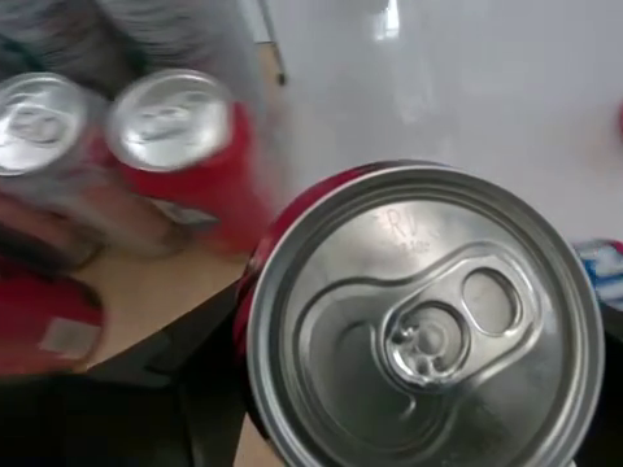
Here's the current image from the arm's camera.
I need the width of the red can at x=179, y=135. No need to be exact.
6 cm
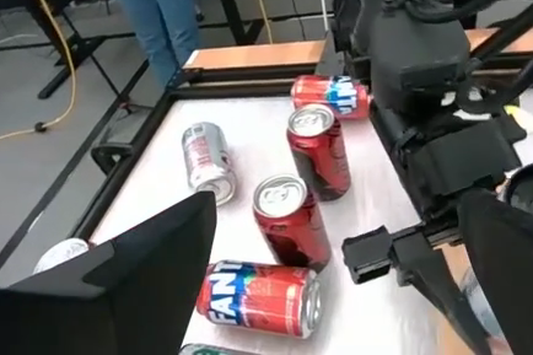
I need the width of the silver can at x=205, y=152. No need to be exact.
6 cm
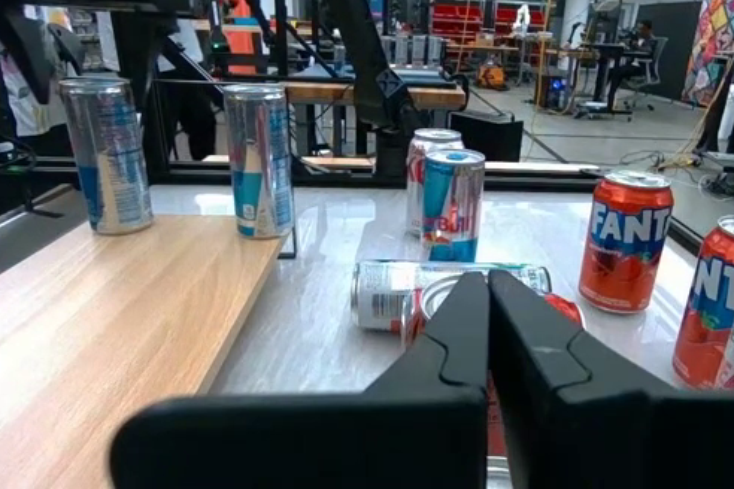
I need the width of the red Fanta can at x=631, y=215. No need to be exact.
6 cm
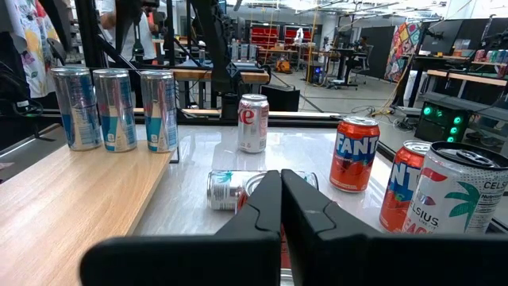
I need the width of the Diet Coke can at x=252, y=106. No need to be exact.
6 cm
